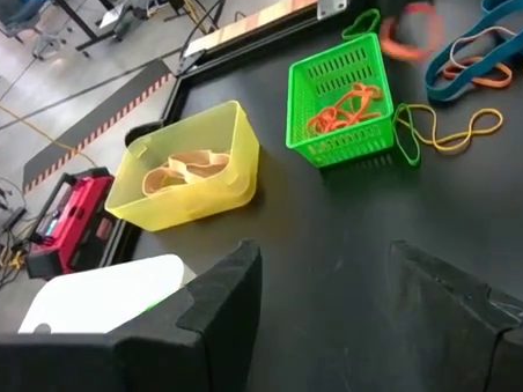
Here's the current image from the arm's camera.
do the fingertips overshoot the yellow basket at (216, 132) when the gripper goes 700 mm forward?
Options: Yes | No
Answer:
Yes
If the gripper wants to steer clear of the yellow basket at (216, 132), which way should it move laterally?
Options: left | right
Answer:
right
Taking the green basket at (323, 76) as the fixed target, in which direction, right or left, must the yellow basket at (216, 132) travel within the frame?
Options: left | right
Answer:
right
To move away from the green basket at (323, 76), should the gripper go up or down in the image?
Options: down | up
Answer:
down
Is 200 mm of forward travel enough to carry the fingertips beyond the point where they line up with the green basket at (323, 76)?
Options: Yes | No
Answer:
No
